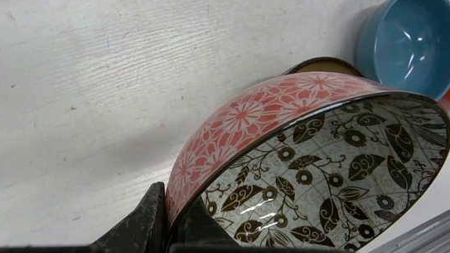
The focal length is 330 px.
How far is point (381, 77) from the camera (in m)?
0.351
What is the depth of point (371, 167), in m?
0.154
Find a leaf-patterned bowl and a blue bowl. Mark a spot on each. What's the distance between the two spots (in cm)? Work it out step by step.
Leaf-patterned bowl: at (314, 158), depth ≈ 16.5 cm
Blue bowl: at (408, 50), depth ≈ 35.6 cm
Offset across the image ≈ 21.5 cm
Depth offset = 35.6 - 16.5 = 19.1 cm
Total distance = sqrt(offset across the image^2 + depth offset^2) = sqrt(21.5^2 + 19.1^2) = 28.8 cm
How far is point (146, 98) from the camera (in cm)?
28.6
